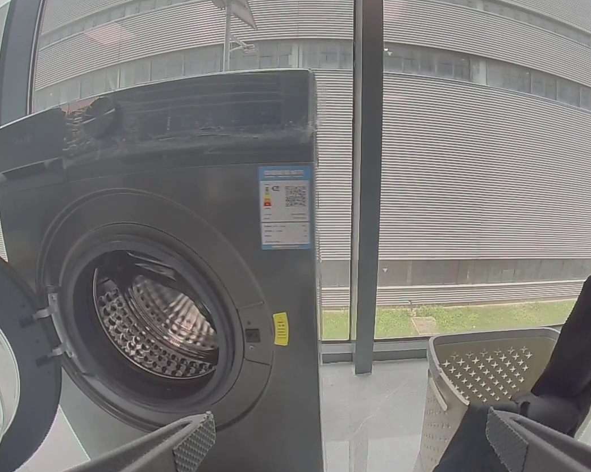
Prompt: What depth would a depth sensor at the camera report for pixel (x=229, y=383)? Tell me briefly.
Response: Approximately 462 mm.

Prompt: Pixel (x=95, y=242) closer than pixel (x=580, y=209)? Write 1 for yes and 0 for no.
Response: 1

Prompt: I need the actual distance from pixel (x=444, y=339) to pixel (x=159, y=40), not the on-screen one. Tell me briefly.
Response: My estimate is 1366 mm.

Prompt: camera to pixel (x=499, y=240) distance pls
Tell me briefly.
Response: That's 1003 mm.

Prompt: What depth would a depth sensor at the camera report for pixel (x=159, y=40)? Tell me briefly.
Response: It's 989 mm away.

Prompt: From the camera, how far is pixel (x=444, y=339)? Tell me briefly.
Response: Looks like 591 mm.

